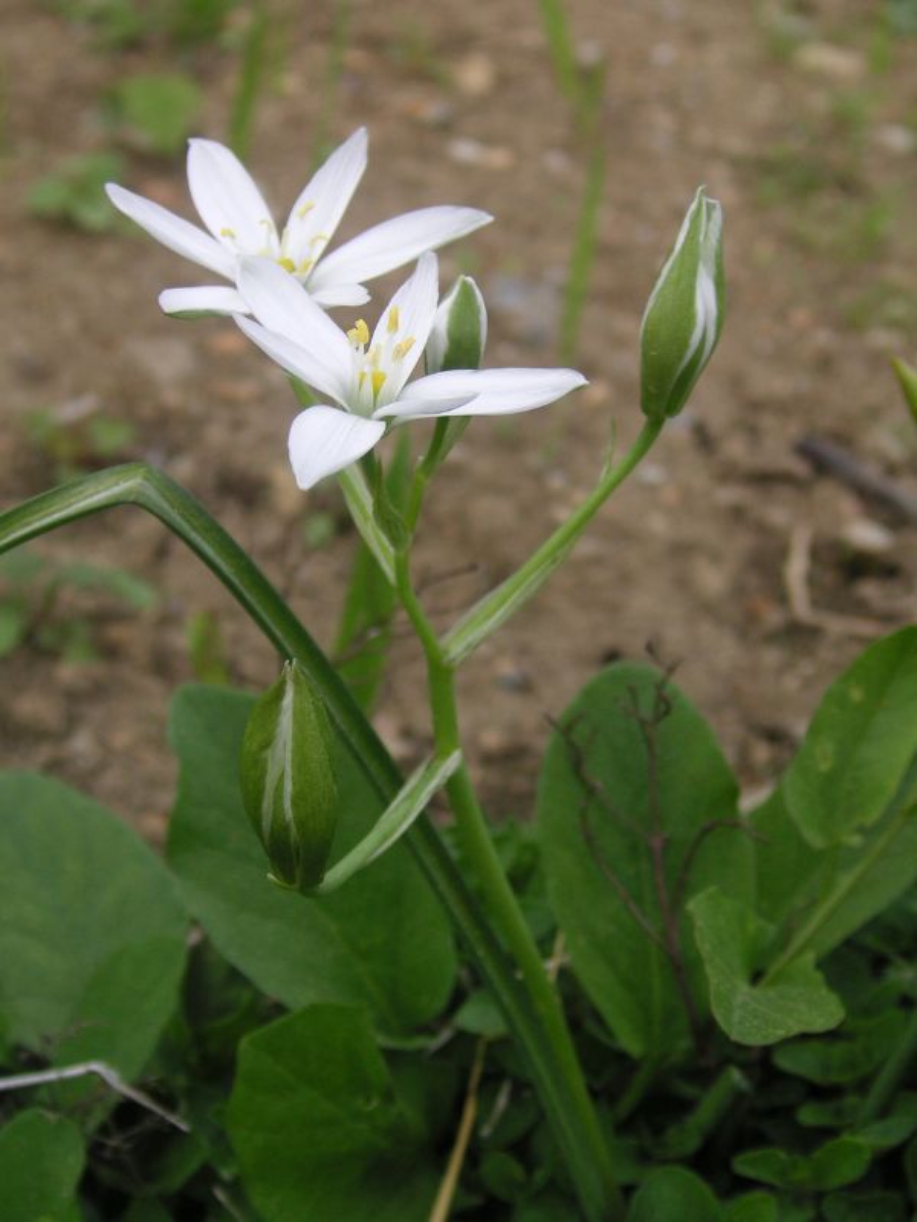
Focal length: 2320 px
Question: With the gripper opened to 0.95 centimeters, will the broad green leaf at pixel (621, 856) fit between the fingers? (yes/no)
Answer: no

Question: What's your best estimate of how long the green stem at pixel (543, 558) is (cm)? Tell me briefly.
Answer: About 2.9 centimeters, I think.

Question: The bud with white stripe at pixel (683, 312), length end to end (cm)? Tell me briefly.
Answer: I'd say 2.2 centimeters.

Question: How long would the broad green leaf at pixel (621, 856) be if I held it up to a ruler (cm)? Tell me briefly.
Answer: Probably 4.5 centimeters.

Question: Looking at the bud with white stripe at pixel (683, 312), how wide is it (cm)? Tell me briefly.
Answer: I'd estimate 0.7 centimeters.

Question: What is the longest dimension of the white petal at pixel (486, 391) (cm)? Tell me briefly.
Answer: 1.8 centimeters or so.

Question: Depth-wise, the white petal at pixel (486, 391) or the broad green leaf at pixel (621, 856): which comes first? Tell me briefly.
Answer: The white petal is closer to the camera.

